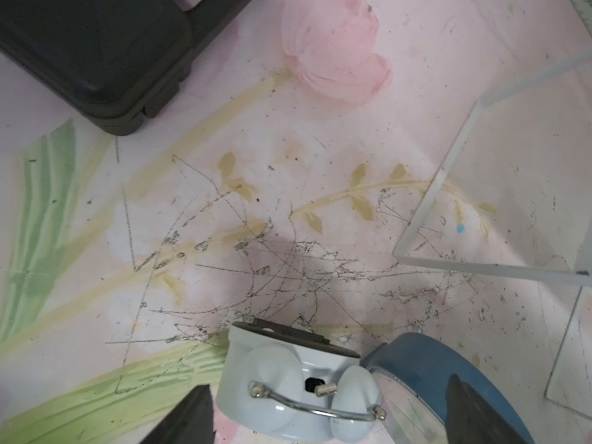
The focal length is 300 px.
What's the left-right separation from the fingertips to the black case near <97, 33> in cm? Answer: About 11.2 cm to the left.
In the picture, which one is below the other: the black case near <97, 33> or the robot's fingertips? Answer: In the picture, the robot's fingertips are below the black case near <97, 33>.
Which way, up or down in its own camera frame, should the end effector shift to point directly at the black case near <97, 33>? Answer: Move the hand up.
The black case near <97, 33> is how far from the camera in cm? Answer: 14.3 cm.
